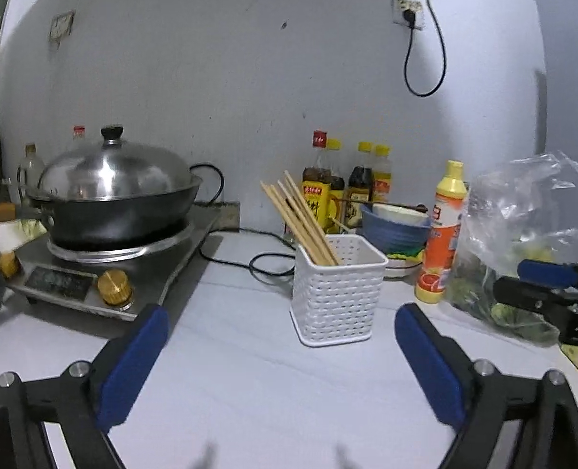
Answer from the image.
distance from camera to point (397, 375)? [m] 0.307 meters
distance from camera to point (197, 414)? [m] 0.242 meters
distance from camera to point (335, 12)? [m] 0.587 meters
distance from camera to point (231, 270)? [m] 0.549 meters
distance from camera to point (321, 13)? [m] 0.587 meters
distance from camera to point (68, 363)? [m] 0.259 meters
